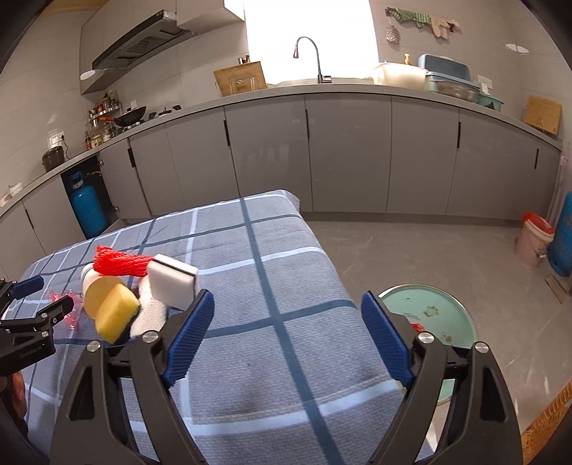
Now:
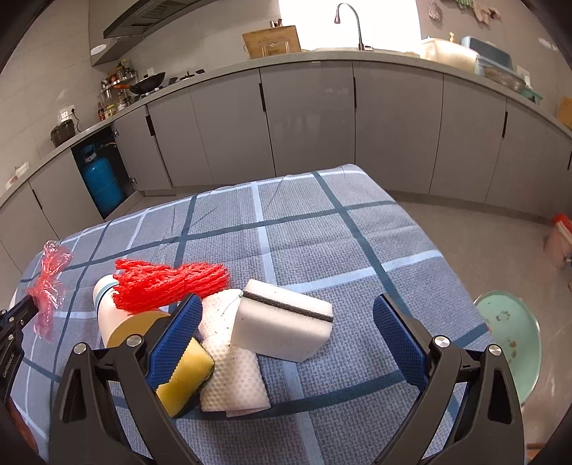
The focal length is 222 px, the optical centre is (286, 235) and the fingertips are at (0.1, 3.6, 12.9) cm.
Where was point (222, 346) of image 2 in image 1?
[147, 299]
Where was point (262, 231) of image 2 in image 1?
[191, 240]
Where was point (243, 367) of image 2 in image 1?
[156, 311]
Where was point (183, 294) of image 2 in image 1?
[131, 269]
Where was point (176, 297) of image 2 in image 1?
[127, 270]
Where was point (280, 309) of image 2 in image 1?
[168, 267]
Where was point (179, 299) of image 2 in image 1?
[128, 271]
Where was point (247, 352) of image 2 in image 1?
[160, 302]
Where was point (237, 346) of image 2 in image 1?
[154, 298]
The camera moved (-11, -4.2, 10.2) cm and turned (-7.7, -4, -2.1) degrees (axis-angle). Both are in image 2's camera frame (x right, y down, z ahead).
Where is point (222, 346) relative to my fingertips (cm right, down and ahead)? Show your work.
Same point in image 1: (147, 299)
Lens distortion: significant, but it mostly cancels in the depth
Corrected for the turn = (147, 299) rotated by (7.7, 4, 2.1) degrees = (169, 261)
Parallax in y = 261 − 346 = -85 px
Pixels from centre = 261 − 235 = 26 px
Depth = (focal length × move down − pixels from centre × move ahead) ÷ parallax = (222 × (-4.2) − 26 × 10.2) ÷ (-85) = (-932.4 − 265.2) ÷ (-85) = -1197.6 ÷ (-85) = 14.1 cm
Right of the camera ≈ -4.6 cm
Down from the camera ≈ 8.0 cm
Offset = (right, down, depth) − fingertips = (-4.6, 8.0, 14.1) − (0.1, 3.6, 12.9) = (-4.7, 4.4, 1.2) cm
Is that point where the fingertips would close? no
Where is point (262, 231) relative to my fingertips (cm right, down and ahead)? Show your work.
Same point in image 1: (191, 240)
Lens distortion: too large to triangulate
Estimated depth ≈ 26.7 cm
Right of the camera = (x − centre x) × depth ÷ focal length = (262 − 286) × 26.7 ÷ 222 = -2.9 cm
Down from the camera = (y − centre y) × depth ÷ focal length = (231 − 235) × 26.7 ÷ 222 = -0.5 cm
Offset = (right, down, depth) − fingertips = (-2.9, -0.5, 26.7) − (0.1, 3.6, 12.9) = (-3.0, -4.1, 13.8) cm
Is that point where the fingertips would close? no
